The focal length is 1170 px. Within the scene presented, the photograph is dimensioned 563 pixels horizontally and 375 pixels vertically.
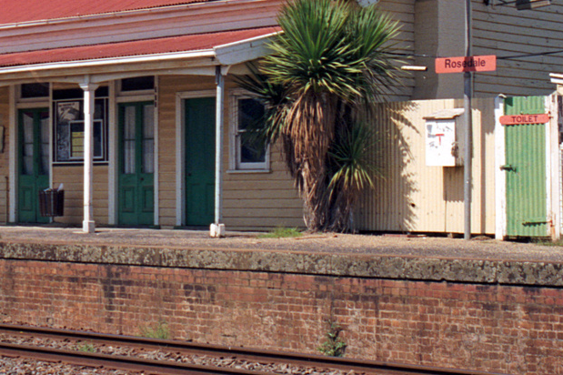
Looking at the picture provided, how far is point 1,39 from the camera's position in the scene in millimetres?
20768

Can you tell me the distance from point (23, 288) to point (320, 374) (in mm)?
4809

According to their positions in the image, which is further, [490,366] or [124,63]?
[124,63]

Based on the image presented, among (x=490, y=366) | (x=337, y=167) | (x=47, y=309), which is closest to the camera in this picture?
(x=490, y=366)

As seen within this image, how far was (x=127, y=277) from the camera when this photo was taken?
1243cm

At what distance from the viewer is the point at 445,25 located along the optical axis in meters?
17.4

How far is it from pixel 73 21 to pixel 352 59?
6.35 meters

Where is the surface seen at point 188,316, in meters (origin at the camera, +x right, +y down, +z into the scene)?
(-0.95, 1.31, 11.92)

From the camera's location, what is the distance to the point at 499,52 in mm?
18469

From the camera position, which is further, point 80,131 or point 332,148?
point 80,131

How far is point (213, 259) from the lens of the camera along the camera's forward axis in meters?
11.7

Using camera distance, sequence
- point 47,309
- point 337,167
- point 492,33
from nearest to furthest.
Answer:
1. point 47,309
2. point 337,167
3. point 492,33

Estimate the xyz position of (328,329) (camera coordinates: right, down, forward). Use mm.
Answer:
(435, 1311, 10927)

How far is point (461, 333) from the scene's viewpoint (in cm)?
1019

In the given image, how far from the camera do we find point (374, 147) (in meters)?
15.8

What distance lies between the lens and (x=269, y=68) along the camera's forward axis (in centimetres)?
1553

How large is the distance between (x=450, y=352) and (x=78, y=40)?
11245 millimetres

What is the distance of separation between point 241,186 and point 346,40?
3149 millimetres

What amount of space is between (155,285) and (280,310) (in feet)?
5.19

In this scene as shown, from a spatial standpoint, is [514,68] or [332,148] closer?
[332,148]

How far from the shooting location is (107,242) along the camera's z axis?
13.3m

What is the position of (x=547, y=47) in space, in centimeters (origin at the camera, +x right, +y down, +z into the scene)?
(434, -229, 1935)

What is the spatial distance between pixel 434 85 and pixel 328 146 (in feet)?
9.33
